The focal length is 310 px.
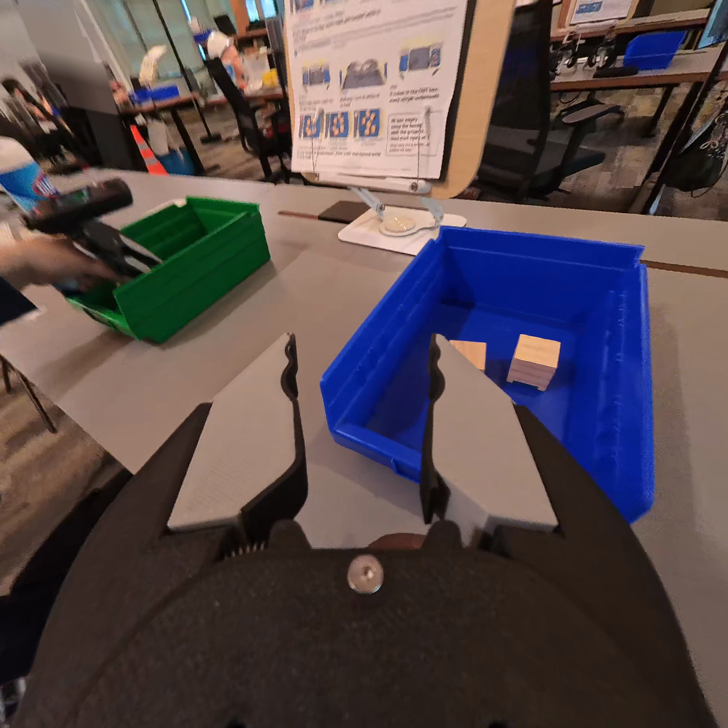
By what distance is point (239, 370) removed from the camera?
1.349 ft

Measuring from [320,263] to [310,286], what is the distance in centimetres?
7.5

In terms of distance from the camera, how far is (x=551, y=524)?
6.1 cm

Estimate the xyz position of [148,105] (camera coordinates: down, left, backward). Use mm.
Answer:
(-2878, 2404, -3407)

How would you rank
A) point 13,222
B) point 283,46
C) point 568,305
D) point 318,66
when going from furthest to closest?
point 283,46 > point 13,222 > point 318,66 > point 568,305

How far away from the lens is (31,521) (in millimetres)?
1125

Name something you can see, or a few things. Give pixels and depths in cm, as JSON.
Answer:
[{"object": "printed instruction sheet", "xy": [374, 82], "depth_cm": 41.7}, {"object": "blue-and-white container", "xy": [19, 173], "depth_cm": 63.2}, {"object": "grey table", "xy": [275, 315], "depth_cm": 48.4}, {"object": "blue bin", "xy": [614, 394], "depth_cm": 23.7}, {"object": "green bin", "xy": [197, 268], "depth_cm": 47.7}]

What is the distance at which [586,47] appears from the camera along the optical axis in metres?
1.753

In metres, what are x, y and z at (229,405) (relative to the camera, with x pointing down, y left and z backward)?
(0.012, 0.039, -0.090)

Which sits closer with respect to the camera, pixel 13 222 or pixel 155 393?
pixel 155 393

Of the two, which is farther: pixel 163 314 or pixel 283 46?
pixel 283 46

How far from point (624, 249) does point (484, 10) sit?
29.4 cm

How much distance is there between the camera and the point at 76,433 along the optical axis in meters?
1.380

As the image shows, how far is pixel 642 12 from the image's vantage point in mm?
2532

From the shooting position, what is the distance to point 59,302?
0.612 meters

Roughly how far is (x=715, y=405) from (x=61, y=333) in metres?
0.903

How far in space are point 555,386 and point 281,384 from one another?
0.326 m

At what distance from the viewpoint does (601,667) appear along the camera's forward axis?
0.133 feet
